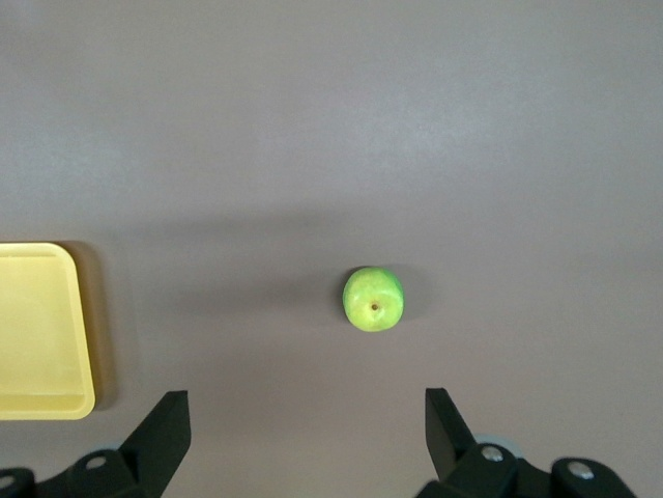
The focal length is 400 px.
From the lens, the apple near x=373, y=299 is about 0.49 metres away.
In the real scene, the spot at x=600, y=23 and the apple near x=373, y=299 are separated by 0.43 metres, point to point.
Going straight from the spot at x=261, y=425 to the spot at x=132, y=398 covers 0.20 metres.
